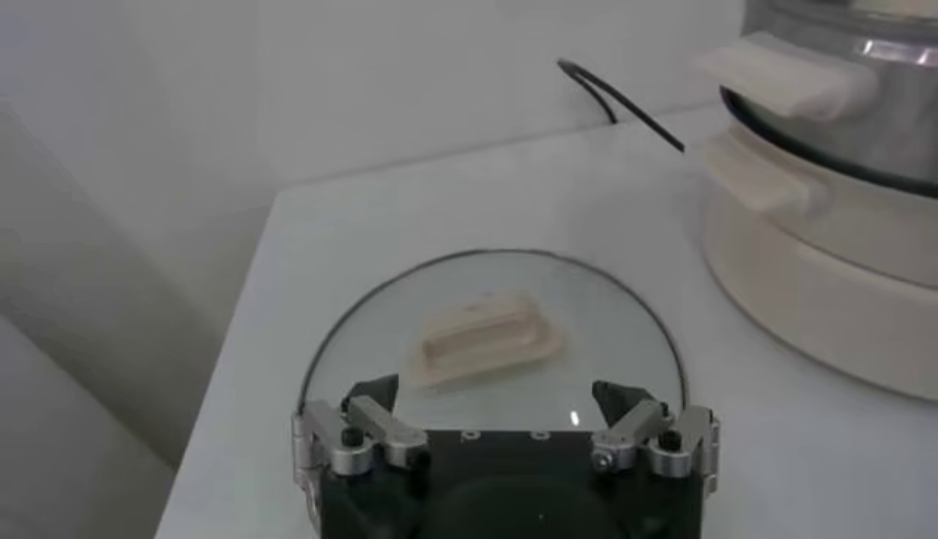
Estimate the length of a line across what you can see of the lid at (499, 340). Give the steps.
Actual size: about 27.2 cm
Endpoints: (327, 340), (671, 340)
Size in pixels = 671 - 327 = 344 px
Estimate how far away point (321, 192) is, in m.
0.590
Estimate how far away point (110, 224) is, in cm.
60.7
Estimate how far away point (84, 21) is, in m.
0.476
